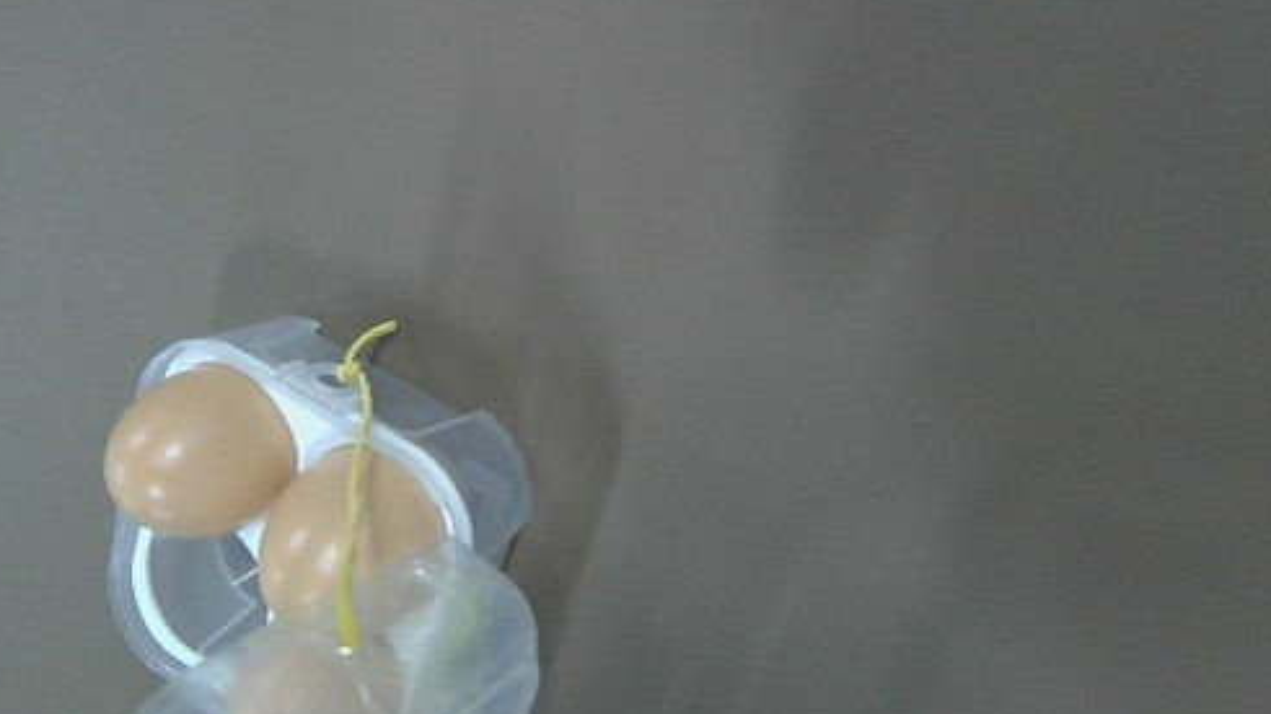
Checking: how far is the egg at pixel 200,454 from my camera right now?
=> 28.3 cm
Exceeds 2 cm in width: the egg at pixel 200,454?
=> Yes
